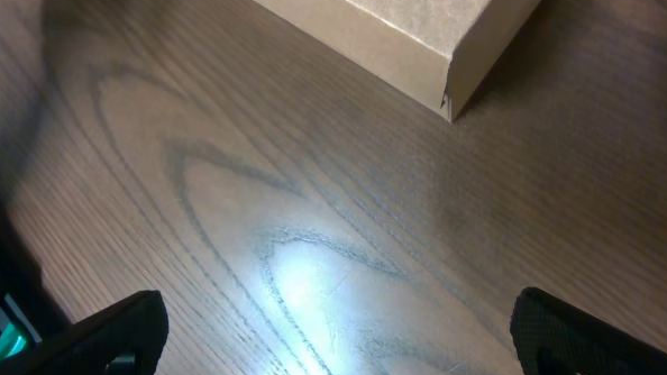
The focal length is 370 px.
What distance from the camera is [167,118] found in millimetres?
275

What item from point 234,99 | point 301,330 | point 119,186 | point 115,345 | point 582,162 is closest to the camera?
point 115,345

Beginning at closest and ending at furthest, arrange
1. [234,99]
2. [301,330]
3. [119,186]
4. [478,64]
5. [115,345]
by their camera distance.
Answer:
[115,345], [478,64], [301,330], [234,99], [119,186]

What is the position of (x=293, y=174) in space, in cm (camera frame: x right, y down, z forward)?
(-2.6, -0.9, 24.0)

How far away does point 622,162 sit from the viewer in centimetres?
18.5

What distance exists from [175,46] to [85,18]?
4.03 inches

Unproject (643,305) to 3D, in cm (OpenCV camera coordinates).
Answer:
(15.4, 5.9, 17.8)

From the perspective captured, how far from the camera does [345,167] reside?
0.754 feet

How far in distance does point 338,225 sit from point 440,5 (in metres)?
0.144

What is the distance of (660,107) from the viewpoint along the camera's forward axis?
181 mm

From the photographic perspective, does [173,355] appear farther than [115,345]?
Yes

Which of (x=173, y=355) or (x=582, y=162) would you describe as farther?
(x=173, y=355)

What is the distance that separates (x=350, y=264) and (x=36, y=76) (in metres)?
0.325

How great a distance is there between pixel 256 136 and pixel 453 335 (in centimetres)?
17.5

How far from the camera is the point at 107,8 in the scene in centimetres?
30.1

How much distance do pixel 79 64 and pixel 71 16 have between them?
46 millimetres

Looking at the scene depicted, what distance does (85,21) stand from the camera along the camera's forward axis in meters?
0.308

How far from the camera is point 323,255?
0.755 feet

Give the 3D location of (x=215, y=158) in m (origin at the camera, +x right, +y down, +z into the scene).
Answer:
(-0.084, -0.020, 0.259)

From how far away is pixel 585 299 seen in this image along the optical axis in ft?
0.611

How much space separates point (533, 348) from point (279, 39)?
233 millimetres

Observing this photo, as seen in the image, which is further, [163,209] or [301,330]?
[163,209]

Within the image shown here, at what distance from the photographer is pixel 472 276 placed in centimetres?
20.3
